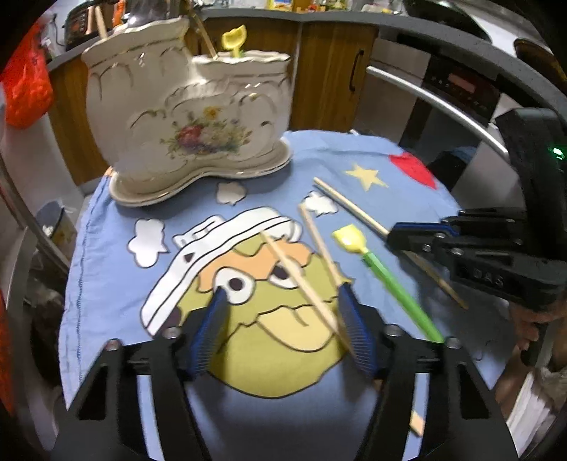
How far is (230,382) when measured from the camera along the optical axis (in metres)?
0.100

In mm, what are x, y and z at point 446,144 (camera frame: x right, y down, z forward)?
(361, -200, 357)

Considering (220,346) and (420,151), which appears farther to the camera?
(420,151)

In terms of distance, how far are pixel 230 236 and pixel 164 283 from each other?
0.203 feet

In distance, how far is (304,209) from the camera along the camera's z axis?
190 millimetres

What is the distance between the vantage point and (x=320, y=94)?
718 mm

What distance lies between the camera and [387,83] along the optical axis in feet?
1.399

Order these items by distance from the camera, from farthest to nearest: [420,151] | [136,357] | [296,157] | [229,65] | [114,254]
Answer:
[420,151] > [296,157] > [114,254] > [229,65] > [136,357]

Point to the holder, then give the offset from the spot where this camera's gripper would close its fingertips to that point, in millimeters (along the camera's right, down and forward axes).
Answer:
(191, 120), offset (-65, -115, -2)

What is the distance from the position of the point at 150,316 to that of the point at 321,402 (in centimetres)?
11.8

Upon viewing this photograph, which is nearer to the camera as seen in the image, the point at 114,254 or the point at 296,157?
the point at 114,254

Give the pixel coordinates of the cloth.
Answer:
(117, 255)

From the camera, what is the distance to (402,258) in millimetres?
167

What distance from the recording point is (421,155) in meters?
0.436

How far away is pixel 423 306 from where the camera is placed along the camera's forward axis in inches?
5.49

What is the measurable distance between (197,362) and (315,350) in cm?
7.6

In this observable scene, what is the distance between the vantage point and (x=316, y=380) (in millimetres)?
105

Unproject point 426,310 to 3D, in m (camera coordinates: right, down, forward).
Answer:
(0.112, 0.059, 0.137)

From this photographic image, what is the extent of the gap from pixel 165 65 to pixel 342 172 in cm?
20.3
